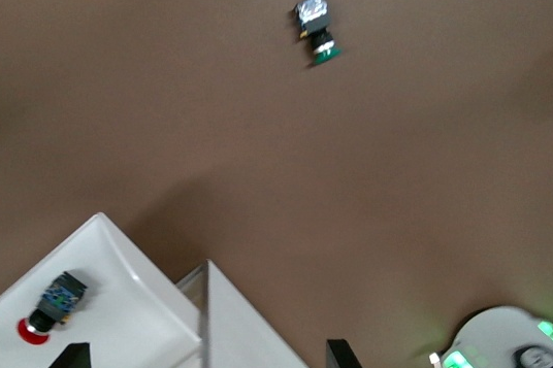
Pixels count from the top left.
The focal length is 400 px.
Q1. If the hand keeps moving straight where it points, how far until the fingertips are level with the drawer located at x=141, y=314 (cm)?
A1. Around 28.9 centimetres forward.

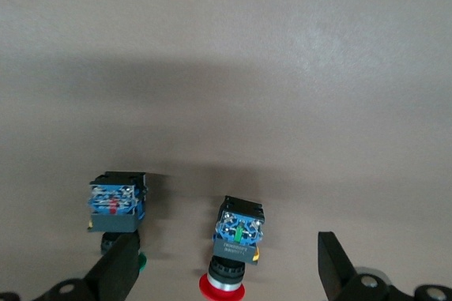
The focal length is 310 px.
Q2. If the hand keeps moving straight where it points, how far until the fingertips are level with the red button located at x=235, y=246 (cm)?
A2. Around 6.6 centimetres forward.

